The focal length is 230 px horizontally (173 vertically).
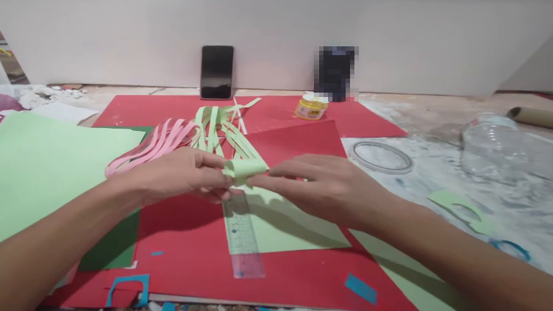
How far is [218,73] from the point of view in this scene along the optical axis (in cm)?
50.4

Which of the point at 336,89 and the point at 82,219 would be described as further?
the point at 336,89

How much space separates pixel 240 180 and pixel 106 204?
0.462 feet

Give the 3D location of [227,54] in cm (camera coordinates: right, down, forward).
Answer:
(-10.5, -30.3, 48.7)

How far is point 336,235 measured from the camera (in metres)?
0.313

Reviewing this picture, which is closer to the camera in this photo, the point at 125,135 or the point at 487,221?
the point at 125,135

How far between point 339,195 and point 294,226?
0.109 m

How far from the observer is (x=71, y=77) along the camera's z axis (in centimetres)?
45.8

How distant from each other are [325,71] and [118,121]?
1.573 feet

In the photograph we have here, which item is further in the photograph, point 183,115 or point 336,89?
point 336,89

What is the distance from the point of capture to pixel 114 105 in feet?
1.425

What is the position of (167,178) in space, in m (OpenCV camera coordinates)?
(-0.096, 0.029, 0.198)

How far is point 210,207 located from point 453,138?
0.494 m

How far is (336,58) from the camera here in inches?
21.53

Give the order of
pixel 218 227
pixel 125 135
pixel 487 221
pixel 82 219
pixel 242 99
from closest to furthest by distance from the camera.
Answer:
1. pixel 82 219
2. pixel 218 227
3. pixel 125 135
4. pixel 487 221
5. pixel 242 99

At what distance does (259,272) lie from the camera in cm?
25.8

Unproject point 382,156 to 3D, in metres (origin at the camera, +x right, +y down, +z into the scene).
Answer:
(0.162, -0.003, 0.459)

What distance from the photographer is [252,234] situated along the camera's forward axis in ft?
0.943

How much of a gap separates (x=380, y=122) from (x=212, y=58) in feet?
1.306

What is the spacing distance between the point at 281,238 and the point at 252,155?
152 mm

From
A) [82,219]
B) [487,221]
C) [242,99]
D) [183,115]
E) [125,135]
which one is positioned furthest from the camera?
[242,99]

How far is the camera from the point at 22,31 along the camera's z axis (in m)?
0.336

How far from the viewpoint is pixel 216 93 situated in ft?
1.706
